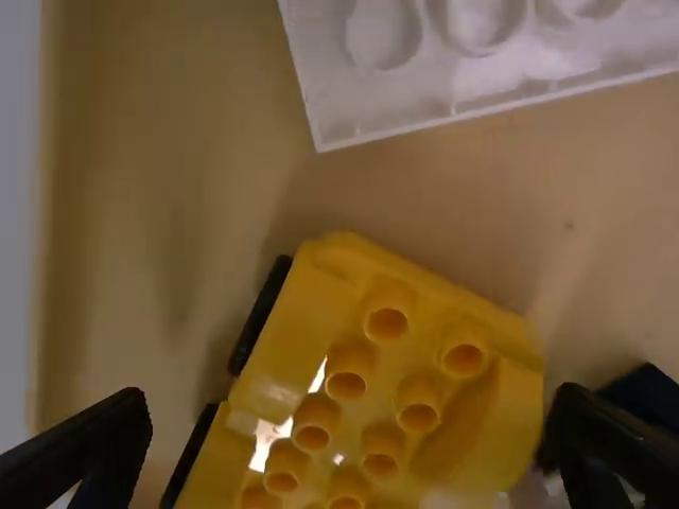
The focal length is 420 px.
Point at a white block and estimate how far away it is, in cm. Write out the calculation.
Pixel: (488, 54)
Edges: (298, 76), (653, 76)
Size in pixels = 653 - 298 = 355 px
True size ~ 6.0 cm
Distance = focal length * true size / size in pixels = 420 * 6.0 / 355 = 7.1 cm
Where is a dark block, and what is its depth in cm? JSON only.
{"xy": [644, 398], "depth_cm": 10.2}
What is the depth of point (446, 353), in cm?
8.1
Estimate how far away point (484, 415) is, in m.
0.081
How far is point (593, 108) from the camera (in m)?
0.081
